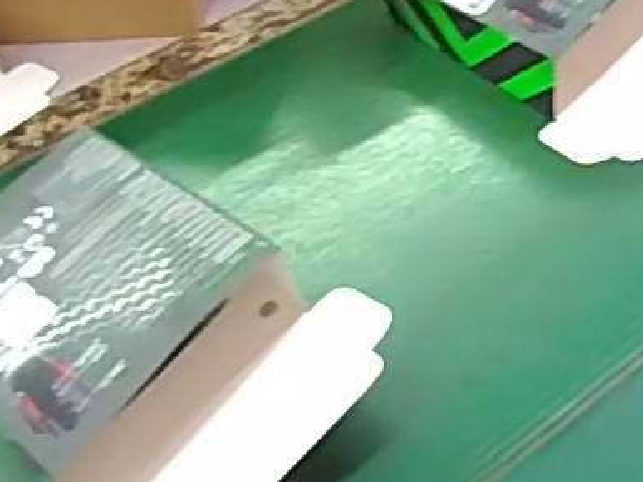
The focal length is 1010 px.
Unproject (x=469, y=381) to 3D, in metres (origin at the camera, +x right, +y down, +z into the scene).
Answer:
(0.083, 0.079, 0.568)

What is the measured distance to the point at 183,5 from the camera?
0.81m

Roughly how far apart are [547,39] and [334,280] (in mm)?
227

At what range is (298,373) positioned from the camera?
0.53 m

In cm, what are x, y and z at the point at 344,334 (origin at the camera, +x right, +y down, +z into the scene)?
(1.2, 4.9, 52.7)

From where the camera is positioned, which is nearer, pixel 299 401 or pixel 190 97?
pixel 299 401

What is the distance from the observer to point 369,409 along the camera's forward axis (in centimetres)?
54.7

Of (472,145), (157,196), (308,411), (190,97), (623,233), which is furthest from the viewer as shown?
(190,97)

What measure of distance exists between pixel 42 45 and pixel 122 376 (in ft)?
1.40

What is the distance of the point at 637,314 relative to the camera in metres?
0.60

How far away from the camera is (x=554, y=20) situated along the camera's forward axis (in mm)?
689

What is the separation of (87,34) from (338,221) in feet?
0.91

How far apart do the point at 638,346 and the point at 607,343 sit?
0.057 feet

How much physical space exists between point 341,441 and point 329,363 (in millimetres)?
45

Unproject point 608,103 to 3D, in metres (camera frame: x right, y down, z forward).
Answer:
(0.199, -0.095, 0.697)

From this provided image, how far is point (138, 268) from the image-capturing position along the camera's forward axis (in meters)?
0.53

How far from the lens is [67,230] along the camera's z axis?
1.858 ft

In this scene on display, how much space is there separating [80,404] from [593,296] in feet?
1.01

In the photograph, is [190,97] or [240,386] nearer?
[240,386]

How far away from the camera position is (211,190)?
0.68 m

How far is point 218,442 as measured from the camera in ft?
1.70

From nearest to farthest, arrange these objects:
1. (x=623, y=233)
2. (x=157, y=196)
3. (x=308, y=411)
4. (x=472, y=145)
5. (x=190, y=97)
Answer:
1. (x=308, y=411)
2. (x=157, y=196)
3. (x=623, y=233)
4. (x=472, y=145)
5. (x=190, y=97)

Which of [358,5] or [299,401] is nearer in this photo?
[299,401]
